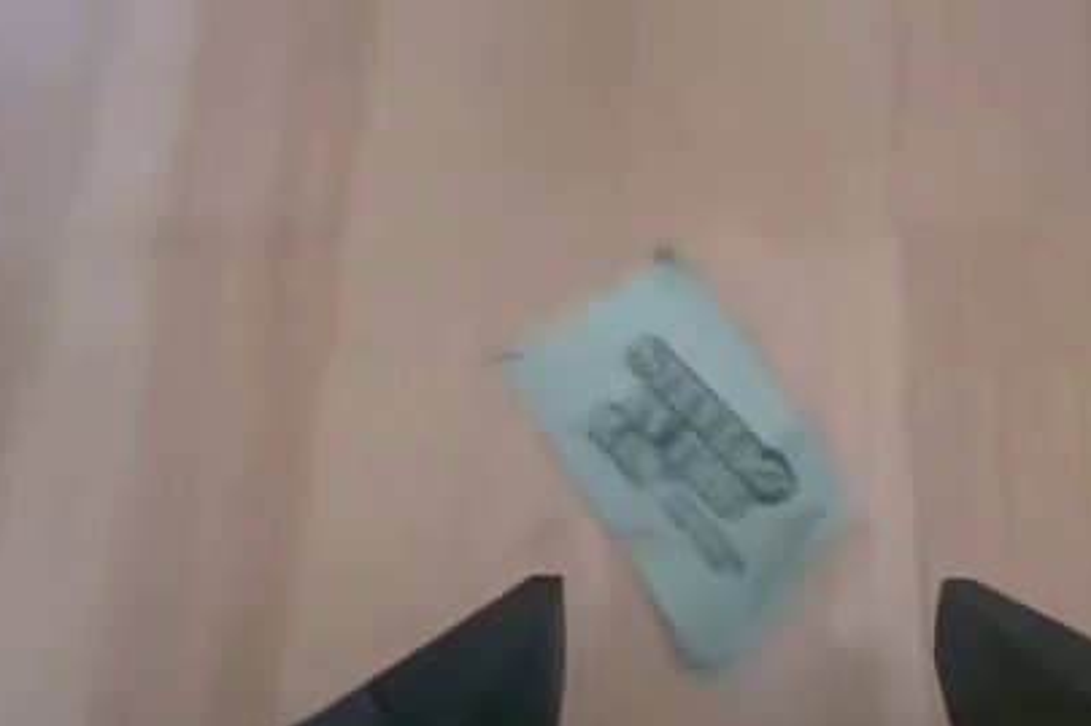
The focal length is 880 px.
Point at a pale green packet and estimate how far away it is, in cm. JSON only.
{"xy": [689, 449], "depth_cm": 13.7}
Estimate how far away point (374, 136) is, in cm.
15.5
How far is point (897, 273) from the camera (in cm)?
15.0
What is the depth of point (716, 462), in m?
0.136
